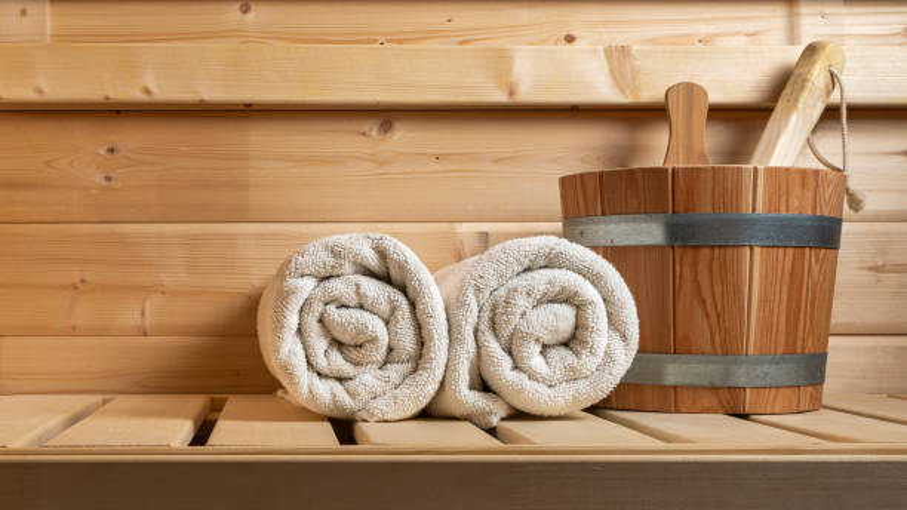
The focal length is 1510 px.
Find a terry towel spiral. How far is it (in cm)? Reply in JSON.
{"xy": [534, 331], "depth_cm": 123.6}
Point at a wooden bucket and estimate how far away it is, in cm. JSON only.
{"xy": [718, 280], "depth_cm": 130.2}
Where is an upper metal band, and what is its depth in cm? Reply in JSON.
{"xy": [706, 229], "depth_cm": 129.8}
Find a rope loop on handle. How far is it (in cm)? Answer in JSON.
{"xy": [844, 148], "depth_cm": 144.8}
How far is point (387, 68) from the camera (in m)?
1.525
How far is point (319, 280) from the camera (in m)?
1.244
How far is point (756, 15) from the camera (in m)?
1.584
